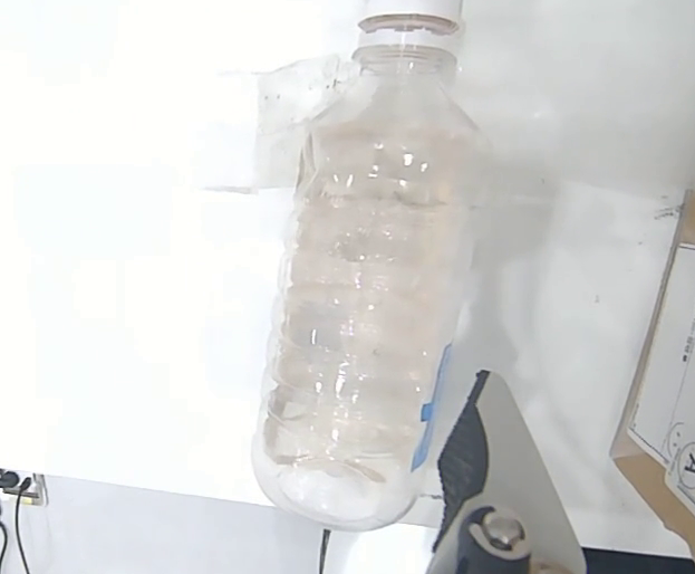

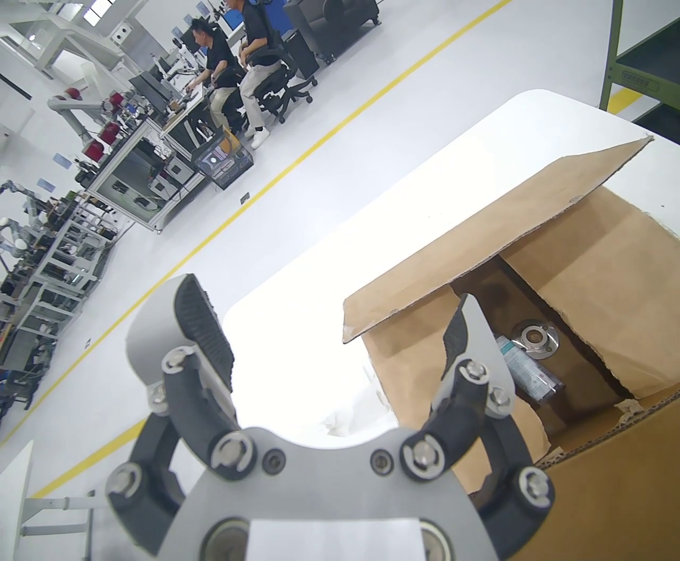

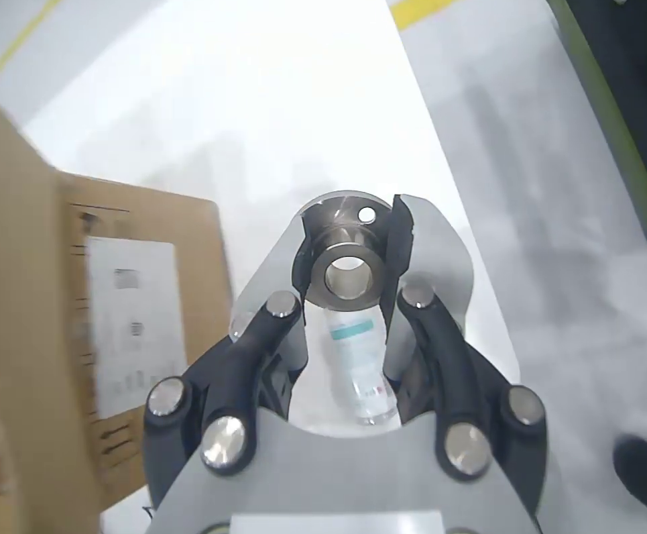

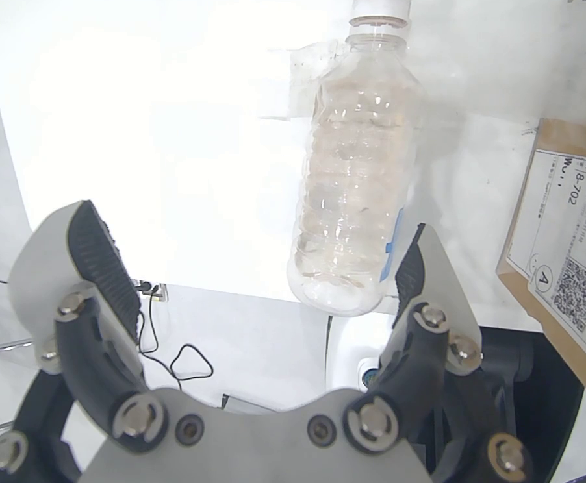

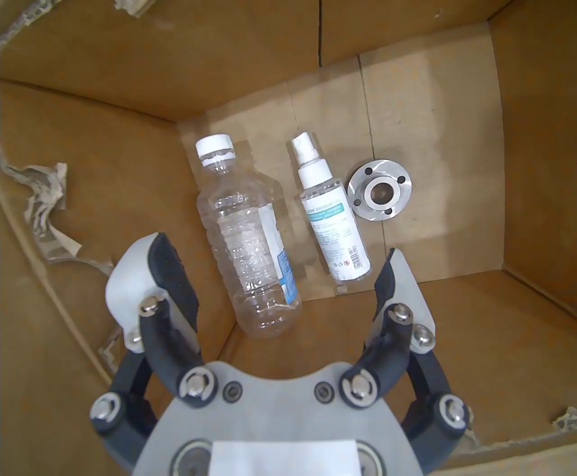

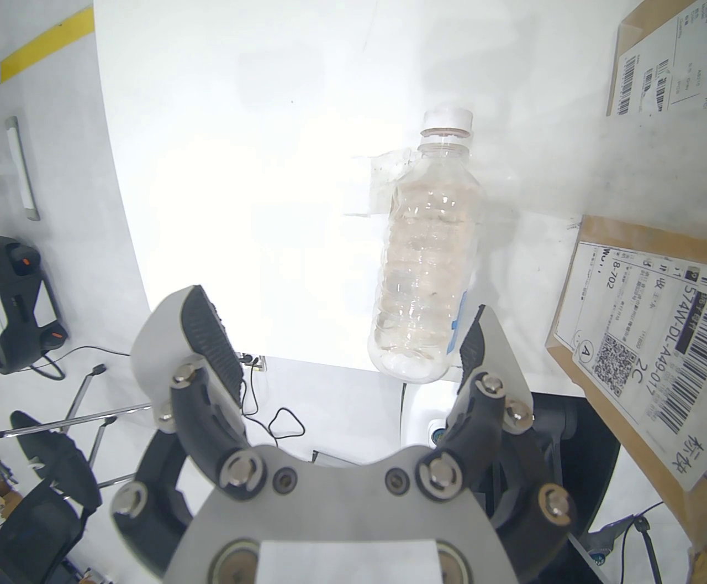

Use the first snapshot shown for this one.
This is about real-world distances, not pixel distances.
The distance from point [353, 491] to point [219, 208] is 0.125 meters.
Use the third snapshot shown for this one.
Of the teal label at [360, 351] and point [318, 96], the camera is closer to the teal label at [360, 351].
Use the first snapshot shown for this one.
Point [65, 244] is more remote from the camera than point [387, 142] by 0.062 meters.
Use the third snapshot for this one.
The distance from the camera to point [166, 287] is 0.300 meters.
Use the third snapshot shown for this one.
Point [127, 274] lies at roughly 0.270 meters from the camera.
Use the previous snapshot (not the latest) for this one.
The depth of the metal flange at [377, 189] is 0.198 meters.
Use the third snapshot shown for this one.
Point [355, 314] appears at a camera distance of 0.268 meters.
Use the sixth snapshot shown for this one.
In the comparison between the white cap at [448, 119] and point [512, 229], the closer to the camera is the white cap at [448, 119].
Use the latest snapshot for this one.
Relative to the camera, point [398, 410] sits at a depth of 1.019 meters.
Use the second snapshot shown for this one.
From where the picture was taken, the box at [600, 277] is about 0.231 meters away.
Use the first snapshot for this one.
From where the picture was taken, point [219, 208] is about 0.225 meters away.
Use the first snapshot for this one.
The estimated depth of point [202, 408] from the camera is 0.246 meters.
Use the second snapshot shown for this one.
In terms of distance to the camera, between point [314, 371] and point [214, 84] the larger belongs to point [214, 84].
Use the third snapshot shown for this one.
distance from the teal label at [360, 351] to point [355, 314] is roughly 0.029 meters
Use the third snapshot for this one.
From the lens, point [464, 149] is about 0.804 meters away.
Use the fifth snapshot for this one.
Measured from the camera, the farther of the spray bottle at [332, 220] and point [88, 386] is the spray bottle at [332, 220].
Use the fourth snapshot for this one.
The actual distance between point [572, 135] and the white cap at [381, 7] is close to 0.123 meters.
